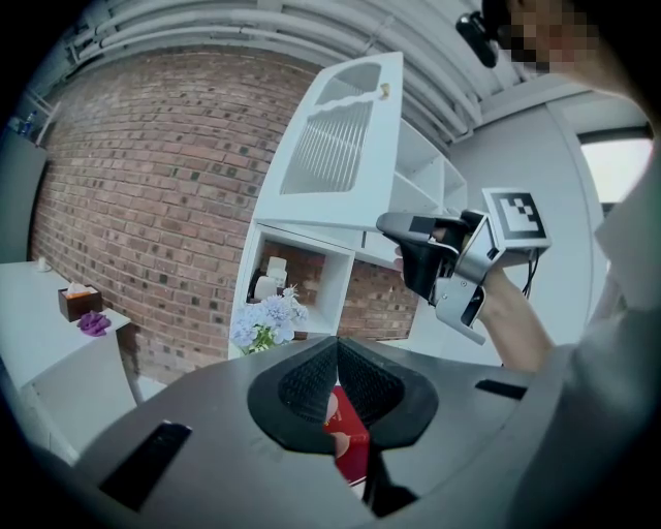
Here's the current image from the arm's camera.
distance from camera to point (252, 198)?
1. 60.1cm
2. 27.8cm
1

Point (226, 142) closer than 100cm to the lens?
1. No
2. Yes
2

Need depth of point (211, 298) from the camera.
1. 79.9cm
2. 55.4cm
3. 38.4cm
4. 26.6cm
2

